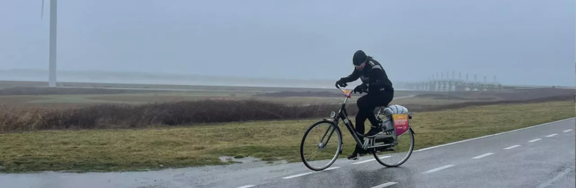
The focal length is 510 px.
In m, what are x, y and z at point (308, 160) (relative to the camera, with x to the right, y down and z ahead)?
(0.31, 0.98, 7.50)

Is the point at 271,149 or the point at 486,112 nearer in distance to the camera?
the point at 271,149

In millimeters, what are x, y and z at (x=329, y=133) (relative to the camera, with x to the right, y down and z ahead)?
(611, 576, 7457)

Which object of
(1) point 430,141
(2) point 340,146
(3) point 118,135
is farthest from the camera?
(3) point 118,135

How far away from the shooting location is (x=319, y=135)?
7.44 m

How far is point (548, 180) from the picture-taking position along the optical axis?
680cm

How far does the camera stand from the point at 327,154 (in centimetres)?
759

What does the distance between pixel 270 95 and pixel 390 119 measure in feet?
147

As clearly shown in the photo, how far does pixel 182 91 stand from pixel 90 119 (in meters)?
47.3

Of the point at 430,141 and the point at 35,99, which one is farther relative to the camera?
the point at 35,99

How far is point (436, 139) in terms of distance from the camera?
486 inches

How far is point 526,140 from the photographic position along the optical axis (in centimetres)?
1167

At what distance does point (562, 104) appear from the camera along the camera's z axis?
32250 millimetres

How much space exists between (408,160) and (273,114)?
805 inches

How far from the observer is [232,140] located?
14.0 meters

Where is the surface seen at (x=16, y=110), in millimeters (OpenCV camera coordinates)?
(-10824, 641, 20203)

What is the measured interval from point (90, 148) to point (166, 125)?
12856 mm

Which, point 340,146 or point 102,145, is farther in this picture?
point 102,145

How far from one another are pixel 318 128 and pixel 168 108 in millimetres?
19238

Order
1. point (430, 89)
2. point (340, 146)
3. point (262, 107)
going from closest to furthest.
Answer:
point (340, 146), point (262, 107), point (430, 89)

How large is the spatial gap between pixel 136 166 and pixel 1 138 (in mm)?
7203

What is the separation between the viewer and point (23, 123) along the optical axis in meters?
19.4

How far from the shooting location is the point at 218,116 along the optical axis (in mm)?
27219
